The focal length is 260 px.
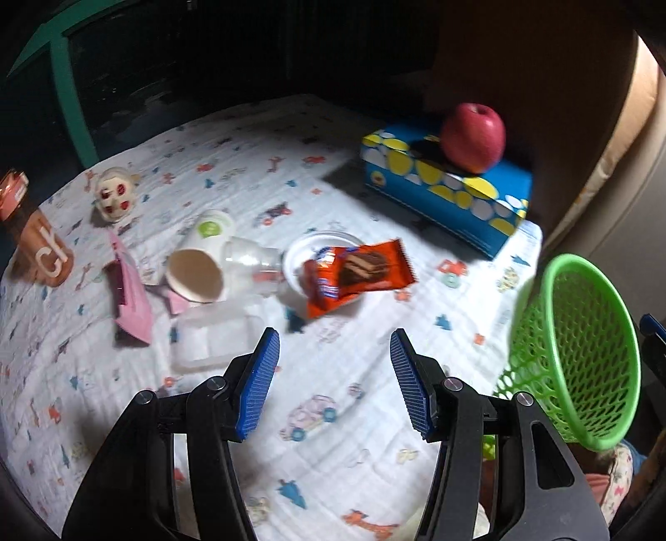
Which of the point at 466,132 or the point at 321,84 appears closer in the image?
the point at 466,132

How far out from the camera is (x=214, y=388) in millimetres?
71

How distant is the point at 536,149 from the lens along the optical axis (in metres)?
0.266

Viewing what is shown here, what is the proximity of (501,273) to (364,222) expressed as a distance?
194 millimetres

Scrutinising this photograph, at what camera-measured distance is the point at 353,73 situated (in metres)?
0.539

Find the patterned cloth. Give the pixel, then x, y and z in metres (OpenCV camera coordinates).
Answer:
(341, 375), at (0.006, 0.094, 0.213)

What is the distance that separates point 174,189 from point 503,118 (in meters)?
0.548

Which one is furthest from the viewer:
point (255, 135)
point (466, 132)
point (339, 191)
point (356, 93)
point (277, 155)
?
point (356, 93)

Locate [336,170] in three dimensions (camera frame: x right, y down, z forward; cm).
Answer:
(0.2, -16.0, 39.5)

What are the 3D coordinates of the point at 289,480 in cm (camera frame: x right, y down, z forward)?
(-3.7, 17.1, 15.3)

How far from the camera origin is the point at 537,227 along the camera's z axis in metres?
0.320

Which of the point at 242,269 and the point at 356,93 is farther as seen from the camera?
the point at 356,93

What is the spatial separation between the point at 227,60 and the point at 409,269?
25.99 inches

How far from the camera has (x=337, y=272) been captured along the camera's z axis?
0.777ft

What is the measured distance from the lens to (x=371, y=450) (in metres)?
0.170

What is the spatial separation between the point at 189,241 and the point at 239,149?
31.9cm

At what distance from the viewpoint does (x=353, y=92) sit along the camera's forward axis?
22.97 inches

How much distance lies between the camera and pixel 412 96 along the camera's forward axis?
1.581 feet
